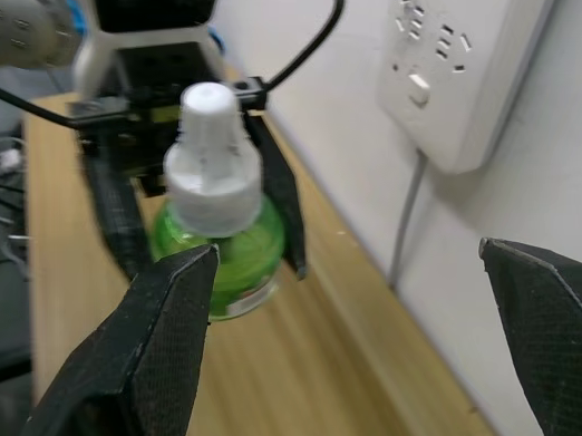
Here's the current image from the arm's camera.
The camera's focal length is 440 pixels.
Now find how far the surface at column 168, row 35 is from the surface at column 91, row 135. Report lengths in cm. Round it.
5 centimeters
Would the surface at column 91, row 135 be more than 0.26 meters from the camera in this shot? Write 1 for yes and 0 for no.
0
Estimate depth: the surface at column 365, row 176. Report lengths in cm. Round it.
40 centimeters
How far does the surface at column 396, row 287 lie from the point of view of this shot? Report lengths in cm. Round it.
40 centimeters
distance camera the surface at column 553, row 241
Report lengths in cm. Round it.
22 centimeters
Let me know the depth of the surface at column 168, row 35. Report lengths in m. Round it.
0.17 meters
